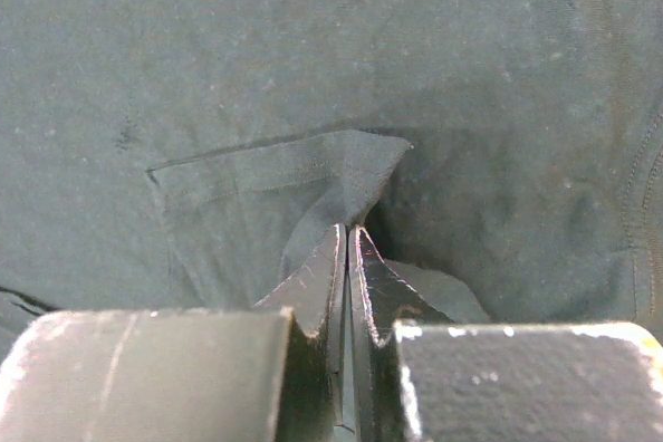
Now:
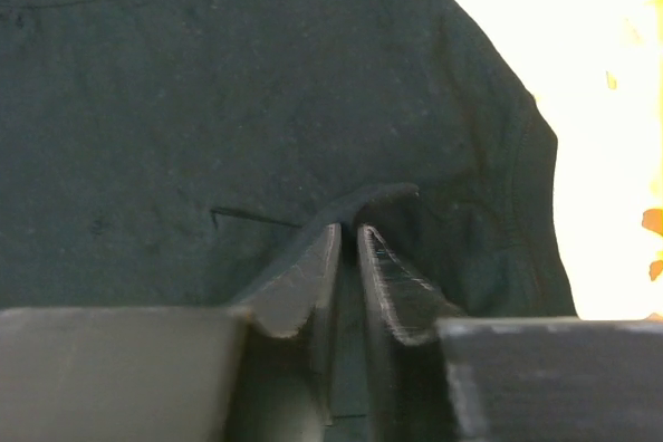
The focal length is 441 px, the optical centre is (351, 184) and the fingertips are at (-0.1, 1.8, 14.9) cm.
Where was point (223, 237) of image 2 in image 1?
[266, 176]
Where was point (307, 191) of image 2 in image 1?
[377, 136]
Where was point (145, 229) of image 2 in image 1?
[178, 151]
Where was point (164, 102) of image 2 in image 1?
out of view
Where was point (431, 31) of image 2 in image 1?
out of view
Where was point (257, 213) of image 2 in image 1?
[310, 154]
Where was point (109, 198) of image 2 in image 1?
[139, 107]
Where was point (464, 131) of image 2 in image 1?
[607, 89]
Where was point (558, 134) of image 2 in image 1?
out of view
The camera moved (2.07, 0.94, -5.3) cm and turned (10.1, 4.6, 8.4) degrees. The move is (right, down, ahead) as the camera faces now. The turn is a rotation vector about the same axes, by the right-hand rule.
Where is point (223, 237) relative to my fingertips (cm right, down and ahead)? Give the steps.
Match in image 1: (266, 176)
Lens distortion: small
Without the rotation = (266, 176) rotated by (-10.1, -4.6, -8.4) degrees = (233, 270)
Parallax in y = 270 − 237 = 33 px
Pixels from centre = 270 − 184 = 86 px
Depth = (focal length × move down − pixels from centre × move ahead) / parallax = (441 × 0.94 − 86 × (-5.3)) / 33 = (414.54 − (-455.8)) / 33 = 870.34 / 33 = 26.4 cm
Right of the camera = (x − centre x) × depth / focal length = (223 − 351) × 26.4 / 441 = -7.7 cm
Down from the camera = (y − centre y) × depth / focal length = (237 − 184) × 26.4 / 441 = 3.2 cm
From the fingertips = (right, down, depth) − fingertips = (-7.7, 3.2, 26.4) − (-0.1, 1.8, 14.9) = (-7.6, 1.4, 11.5) cm
Is that point where the fingertips would close? no
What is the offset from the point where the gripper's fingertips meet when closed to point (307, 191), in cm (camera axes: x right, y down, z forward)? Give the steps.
Match in image 1: (377, 136)
Lens distortion: small
Without the rotation = (377, 136) rotated by (-10.1, -4.6, -8.4) degrees = (340, 213)
Parallax in x = 340 − 307 = 33 px
Pixels from centre = 340 − 351 = -11 px
Depth = (focal length × move right − pixels from centre × move ahead) / parallax = (441 × 2.07 − (-11) × (-5.3)) / 33 = (912.87 − 58.3) / 33 = 854.57 / 33 = 25.9 cm
Right of the camera = (x − centre x) × depth / focal length = (307 − 351) × 25.9 / 441 = -2.6 cm
Down from the camera = (y − centre y) × depth / focal length = (191 − 184) × 25.9 / 441 = 0.4 cm
From the fingertips = (right, down, depth) − fingertips = (-2.6, 0.4, 25.9) − (-0.1, 1.8, 14.9) = (-2.5, -1.4, 11.0) cm
Is that point where the fingertips would close? no
